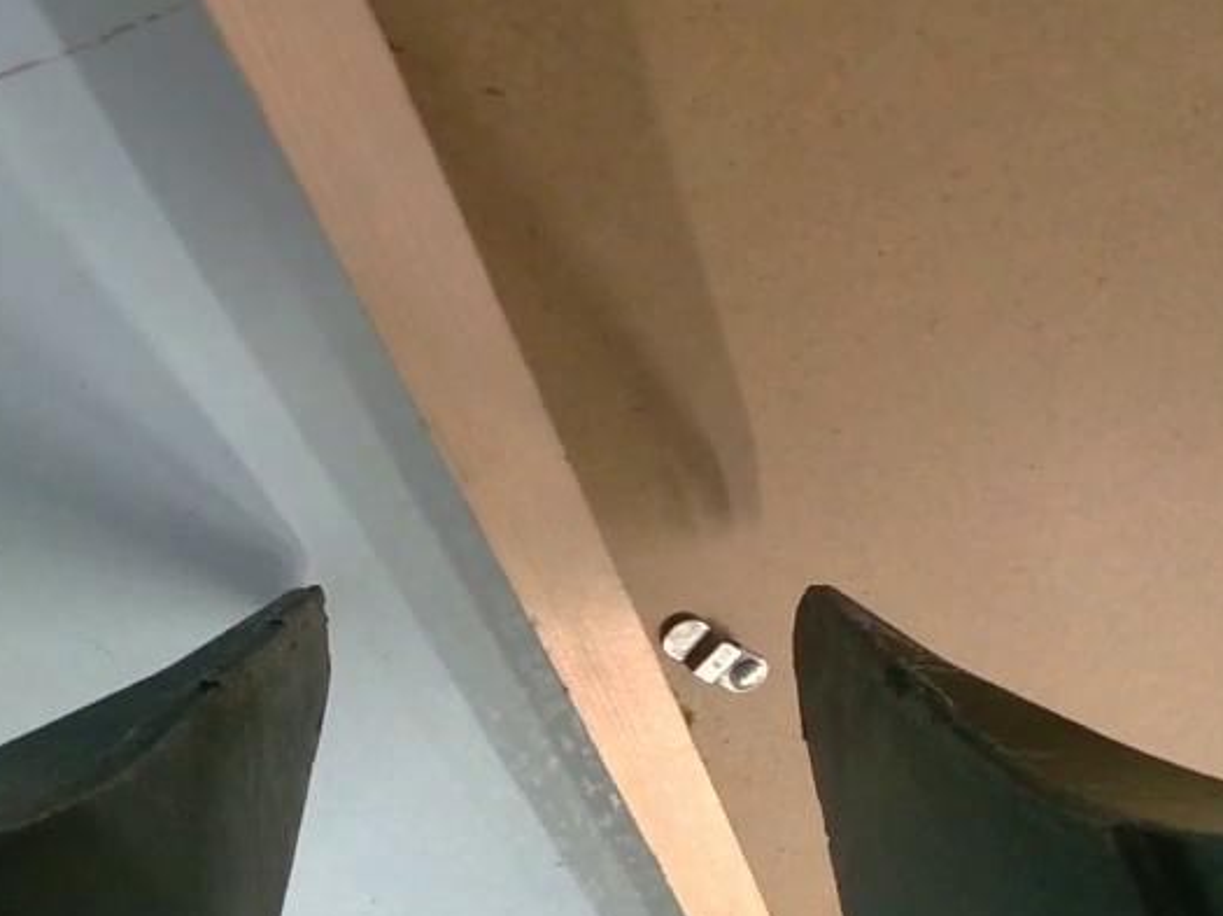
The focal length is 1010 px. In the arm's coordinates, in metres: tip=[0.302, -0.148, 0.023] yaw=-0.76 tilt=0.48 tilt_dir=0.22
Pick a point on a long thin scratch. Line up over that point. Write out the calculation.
Long thin scratch: pixel (173, 10)
Going straight down, the gripper lands at: (557, 612)
Error right in the image ~ -0.040 m
Error up in the image ~ 0.082 m
Image right, in the arm's axes = (cos(yaw), sin(yaw)) = (cos(-0.76), sin(-0.76)) = (0.725, -0.689)
Image up, in the arm's axes = (-sin(yaw), cos(yaw)) = (0.689, 0.725)
Move = error right * image right + error up * image up = -0.040 * (0.725, -0.689) + 0.082 * (0.689, 0.725) = (0.027, 0.087) m
Goal = tip + move = (0.302, -0.148) + (0.027, 0.087) = (0.329, -0.061) m
Distance to move = sqrt(0.027**2 + 0.087**2) = 0.091 m
Lined up already (within 0.02 m)? 0.091 >= 0.02, so no
